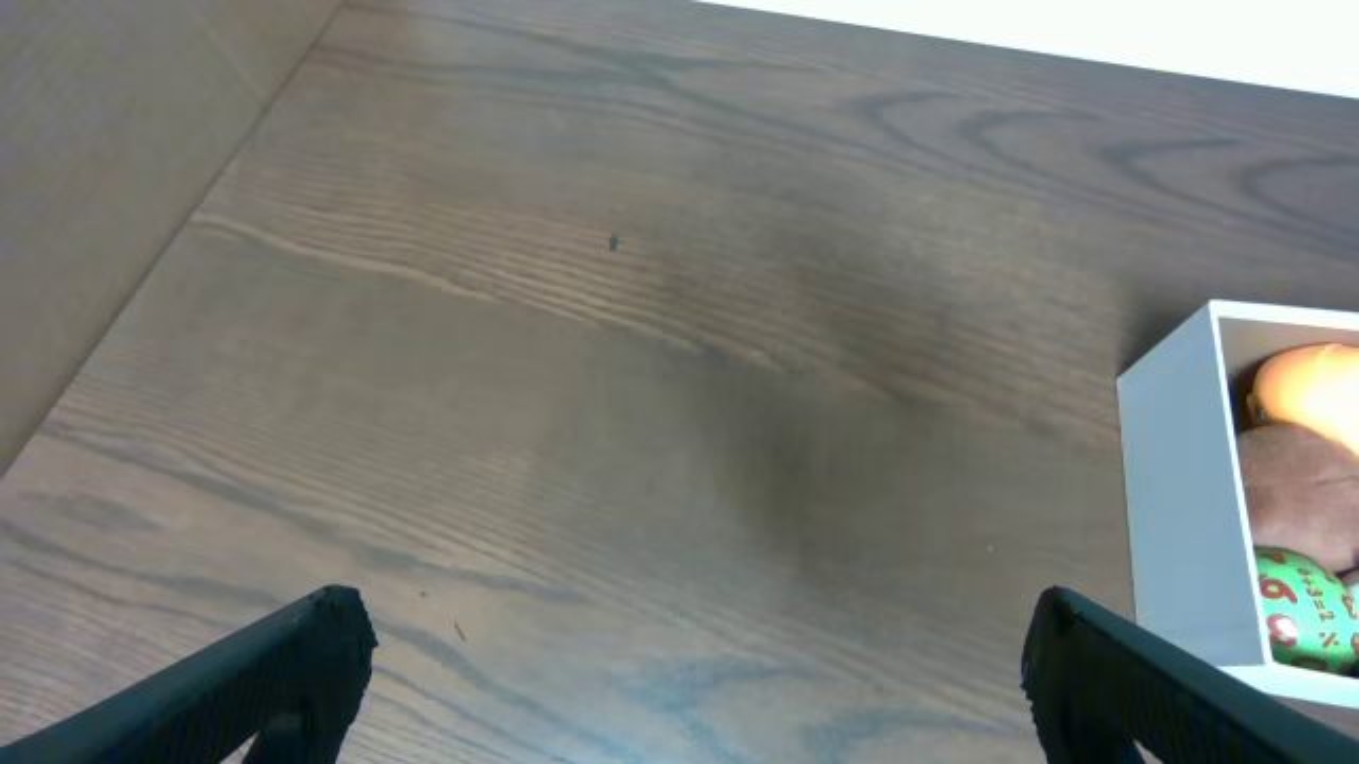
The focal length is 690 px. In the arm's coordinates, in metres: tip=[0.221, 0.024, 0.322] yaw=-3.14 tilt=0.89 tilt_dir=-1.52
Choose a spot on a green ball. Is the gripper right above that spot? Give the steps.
Green ball: pixel (1309, 603)
Going straight down, the gripper lands at: (710, 685)
Offset right in the image ≈ 0.280 m
Offset up in the image ≈ 0.035 m
Image right, in the arm's axes = (cos(yaw), sin(yaw)) = (cos(-3.14), sin(-3.14)) = (-1.000, -0.002)
Image up, in the arm's axes = (-sin(yaw), cos(yaw)) = (0.002, -1.000)
Move = offset right × image right + offset up × image up = 0.280 × (-1.000, -0.002) + 0.035 × (0.002, -1.000) = (-0.280, -0.036) m
Target = tip + move = (0.221, 0.024) + (-0.280, -0.036) = (-0.059, -0.012) m
Length of the move = √((-0.280)² + (-0.036)²) = 0.282 m
Lined up (within 0.02 m)? 0.282 ≥ 0.02, so no
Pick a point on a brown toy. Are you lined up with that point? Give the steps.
Brown toy: pixel (1300, 470)
Going straight down, the gripper lands at: (710, 685)
Offset right in the image ≈ 0.299 m
Offset up in the image ≈ 0.100 m
Image right, in the arm's axes = (cos(yaw), sin(yaw)) = (cos(-3.14), sin(-3.14)) = (-1.000, -0.002)
Image up, in the arm's axes = (-sin(yaw), cos(yaw)) = (0.002, -1.000)
Move = offset right × image right + offset up × image up = 0.299 × (-1.000, -0.002) + 0.100 × (0.002, -1.000) = (-0.299, -0.101) m
Target = tip + move = (0.221, 0.024) + (-0.299, -0.101) = (-0.078, -0.077) m
Length of the move = √((-0.299)² + (-0.101)²) = 0.316 m
Lined up (within 0.02 m)? 0.316 ≥ 0.02, so no
